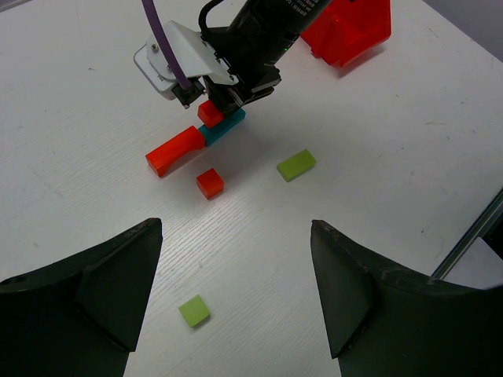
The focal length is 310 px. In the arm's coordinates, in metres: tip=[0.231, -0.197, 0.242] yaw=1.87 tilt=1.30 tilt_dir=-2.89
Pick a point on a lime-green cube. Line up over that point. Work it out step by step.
Lime-green cube: at (194, 312)
Spot straight below the gripper: (212, 284)
Gap right in the image ≈ -0.018 m
Gap up in the image ≈ -0.032 m
Image right, in the arm's axes = (cos(yaw), sin(yaw)) = (cos(1.87), sin(1.87)) = (-0.295, 0.956)
Image up, in the arm's axes = (-sin(yaw), cos(yaw)) = (-0.956, -0.295)
Move = gap right × image right + gap up × image up = -0.018 × (-0.295, 0.956) + (-0.032) × (-0.956, -0.295) = (0.036, -0.008) m
Goal = tip + move = (0.231, -0.197) + (0.036, -0.008) = (0.267, -0.205) m
Distance to move = √(0.036² + (-0.008)²) = 0.037 m
Lined up already (within 0.02 m)? 0.037 ≥ 0.02, so no
